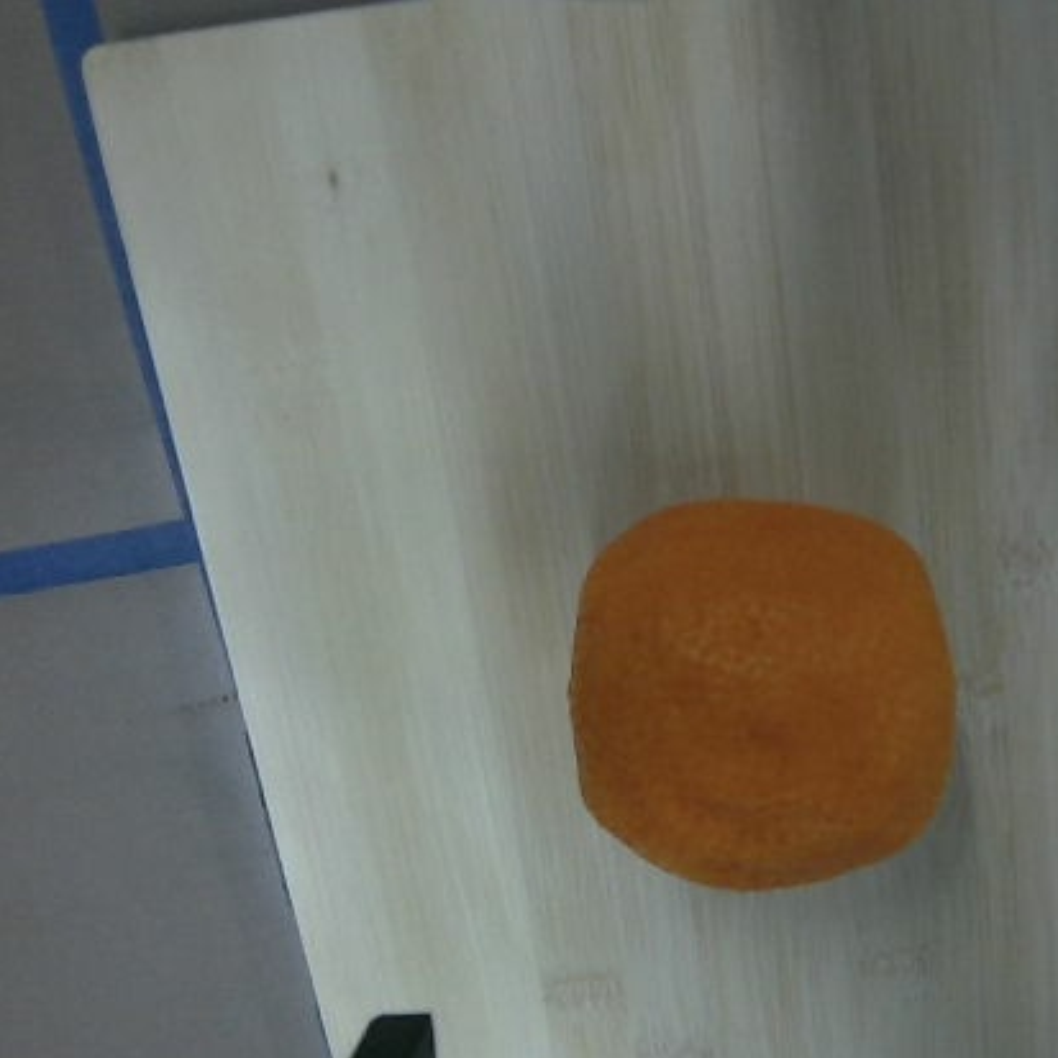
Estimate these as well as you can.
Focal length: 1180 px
**Please check if the orange's width goes beyond 90 millimeters. Answer yes or no.**
no

**Camera-to-orange range? Report lengths in mm.**
192 millimeters

